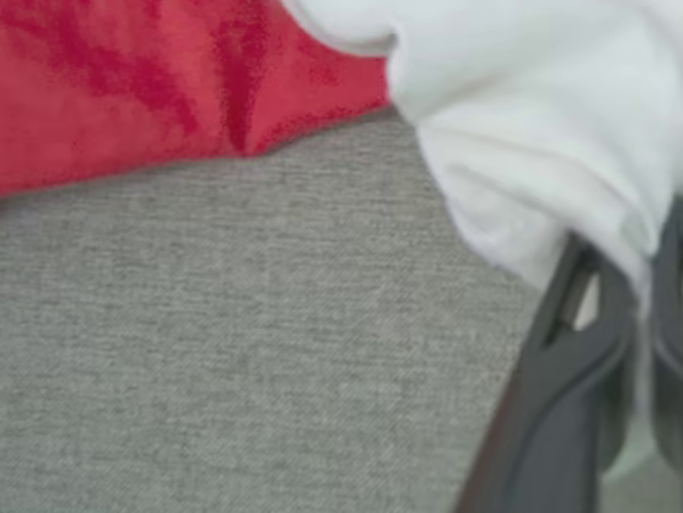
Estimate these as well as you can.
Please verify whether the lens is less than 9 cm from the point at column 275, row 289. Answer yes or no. No
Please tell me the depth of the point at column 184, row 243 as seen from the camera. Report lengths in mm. 189 mm
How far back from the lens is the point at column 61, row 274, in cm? 20.0 cm
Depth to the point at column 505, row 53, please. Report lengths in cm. 9.9 cm
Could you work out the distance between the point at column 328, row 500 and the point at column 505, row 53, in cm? 10.7 cm
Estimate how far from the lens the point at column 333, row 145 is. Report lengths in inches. 7.0 in
